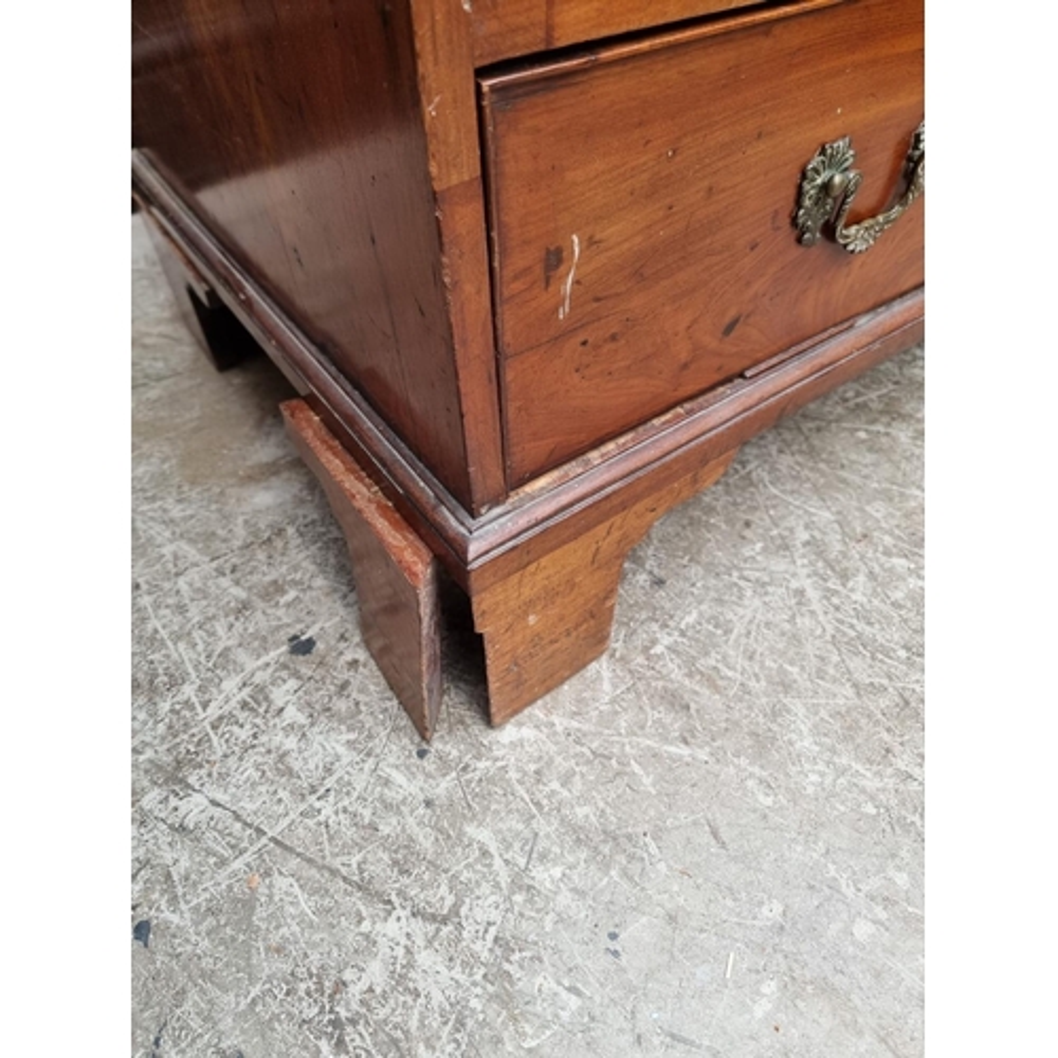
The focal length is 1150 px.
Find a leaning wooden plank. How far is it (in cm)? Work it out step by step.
Location: (379, 570)
Opposite edges: (303, 400), (434, 726)
Apparent span = sqrt((434 - 303)^2 + (726 - 400)^2) = 351 px
True span: about 22.0 cm
Depth = focal length * true span / apparent span = 1150 * 22.0 / 351 = 72.1 cm
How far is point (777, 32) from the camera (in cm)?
57.9
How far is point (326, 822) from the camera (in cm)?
72.6
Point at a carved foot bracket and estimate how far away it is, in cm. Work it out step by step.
Location: (563, 593)
Opposite edges: (489, 718), (731, 451)
Apparent span = sqrt((731 - 489)^2 + (718 - 451)^2) = 360 px
True span: about 22.4 cm
Depth = focal length * true span / apparent span = 1150 * 22.4 / 360 = 71.6 cm
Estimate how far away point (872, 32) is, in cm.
62.1
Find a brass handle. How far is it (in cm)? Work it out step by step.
Location: (843, 189)
Opposite edges: (794, 221), (923, 161)
Apparent span = sqrt((923 - 794)^2 + (221 - 161)^2) = 142 px
True span: about 8.3 cm
Depth = focal length * true span / apparent span = 1150 * 8.3 / 142 = 67.2 cm
